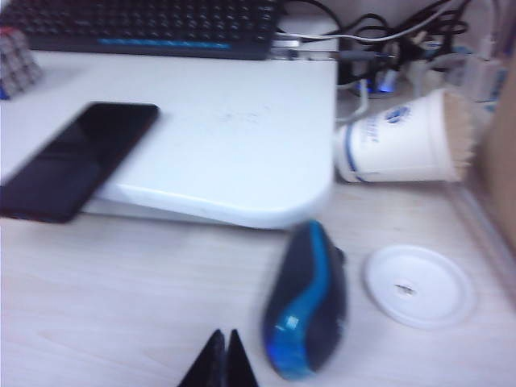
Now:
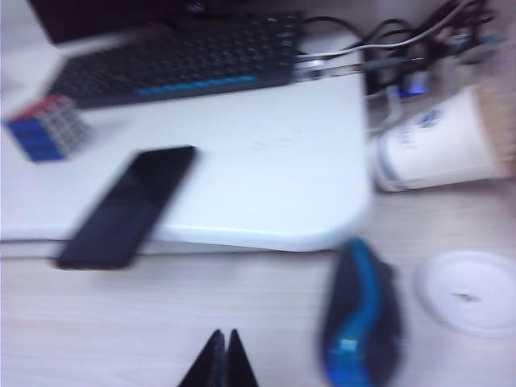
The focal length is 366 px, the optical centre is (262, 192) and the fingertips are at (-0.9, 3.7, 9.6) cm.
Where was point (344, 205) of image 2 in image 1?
[305, 188]
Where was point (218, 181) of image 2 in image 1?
[178, 146]
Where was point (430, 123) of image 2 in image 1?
[398, 119]
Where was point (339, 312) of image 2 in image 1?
[288, 290]
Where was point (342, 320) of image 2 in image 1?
[289, 298]
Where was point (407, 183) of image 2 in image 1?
[366, 175]
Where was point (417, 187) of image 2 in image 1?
[373, 180]
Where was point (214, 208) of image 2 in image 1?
[170, 172]
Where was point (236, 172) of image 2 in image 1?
[198, 140]
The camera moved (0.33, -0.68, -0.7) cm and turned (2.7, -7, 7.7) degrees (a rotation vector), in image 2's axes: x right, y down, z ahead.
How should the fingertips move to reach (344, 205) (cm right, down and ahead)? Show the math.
Same point in image 1: (305, 188)
Lens distortion: small
Without the rotation = (305, 188) rotated by (-2.7, 7, -7.7) degrees = (351, 196)
Disparity in y = 196 - 205 = -9 px, too small to triangulate
Depth ≈ 26.0 cm
Right of the camera = (x - centre x) · depth / focal length = (344 - 262) · 26.0 / 366 = 5.8 cm
Down from the camera = (y - centre y) · depth / focal length = (205 - 192) · 26.0 / 366 = 0.9 cm
Offset = (right, down, depth) - fingertips = (5.8, 0.9, 26.0) - (-0.9, 3.7, 9.6) = (6.7, -2.8, 16.4) cm
Between the fingers? no
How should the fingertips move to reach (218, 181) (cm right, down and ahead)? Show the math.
Same point in image 1: (178, 146)
Lens distortion: small
Without the rotation = (178, 146) rotated by (-2.7, 7, -7.7) degrees = (220, 173)
Disparity in y = 173 - 181 = -8 px, too small to triangulate
Depth ≈ 32.3 cm
Right of the camera = (x - centre x) · depth / focal length = (218 - 262) · 32.3 / 366 = -3.9 cm
Down from the camera = (y - centre y) · depth / focal length = (181 - 192) · 32.3 / 366 = -1.0 cm
Offset = (right, down, depth) - fingertips = (-3.9, -1.0, 32.3) - (-0.9, 3.7, 9.6) = (-3.0, -4.7, 22.7) cm
Between the fingers? no
